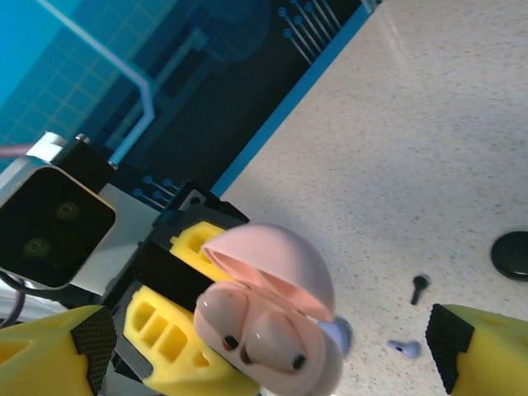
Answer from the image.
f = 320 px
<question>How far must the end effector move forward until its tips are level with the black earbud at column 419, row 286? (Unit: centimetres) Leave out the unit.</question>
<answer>20.8</answer>
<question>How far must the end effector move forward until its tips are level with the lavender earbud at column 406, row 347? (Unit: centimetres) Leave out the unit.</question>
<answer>16.4</answer>
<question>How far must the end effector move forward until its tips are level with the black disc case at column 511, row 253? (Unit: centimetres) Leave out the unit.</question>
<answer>18.4</answer>
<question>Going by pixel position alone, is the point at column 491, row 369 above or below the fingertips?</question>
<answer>Below.</answer>
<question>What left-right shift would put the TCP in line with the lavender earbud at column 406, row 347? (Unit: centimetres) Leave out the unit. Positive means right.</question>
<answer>+14.5</answer>
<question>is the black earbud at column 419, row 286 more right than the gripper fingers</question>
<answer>Yes.</answer>
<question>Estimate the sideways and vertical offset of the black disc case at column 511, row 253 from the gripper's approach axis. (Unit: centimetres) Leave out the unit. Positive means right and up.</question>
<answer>(+23.2, -10.7)</answer>
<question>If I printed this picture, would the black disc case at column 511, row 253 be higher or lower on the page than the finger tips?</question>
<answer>Higher.</answer>
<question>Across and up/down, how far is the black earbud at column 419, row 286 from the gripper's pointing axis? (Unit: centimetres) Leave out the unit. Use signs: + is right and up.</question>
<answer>(+16.8, -16.9)</answer>
